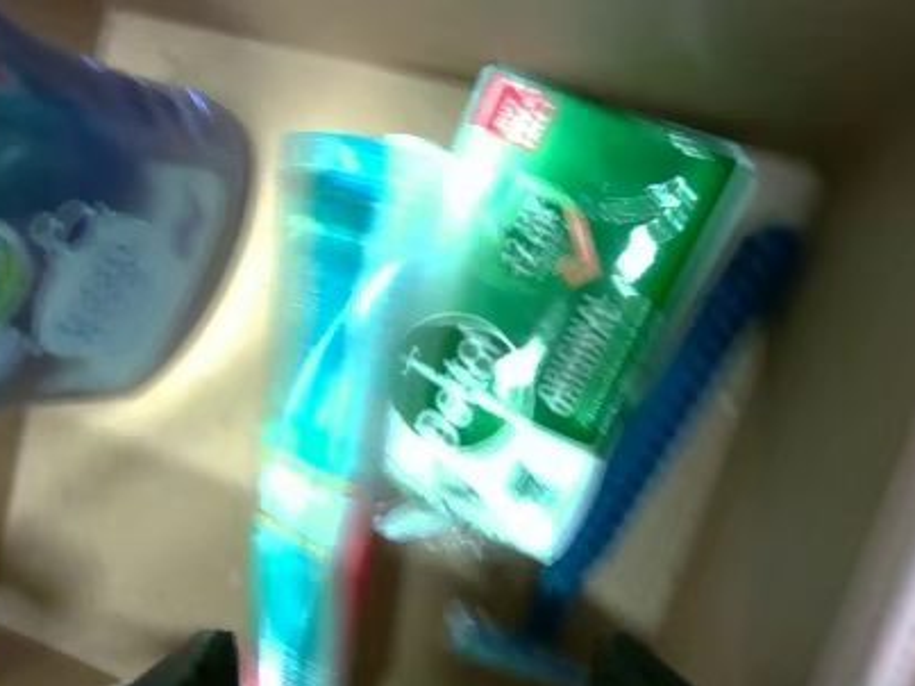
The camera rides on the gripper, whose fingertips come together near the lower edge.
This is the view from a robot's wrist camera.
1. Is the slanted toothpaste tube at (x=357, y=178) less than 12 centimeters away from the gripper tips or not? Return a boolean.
true
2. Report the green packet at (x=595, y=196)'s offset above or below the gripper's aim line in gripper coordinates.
up by 4.9 centimeters
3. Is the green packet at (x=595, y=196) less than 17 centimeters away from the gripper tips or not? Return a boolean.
true
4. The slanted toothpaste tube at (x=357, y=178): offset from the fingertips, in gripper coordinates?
left by 0.7 centimeters; up by 5.6 centimeters; forward by 4.7 centimeters
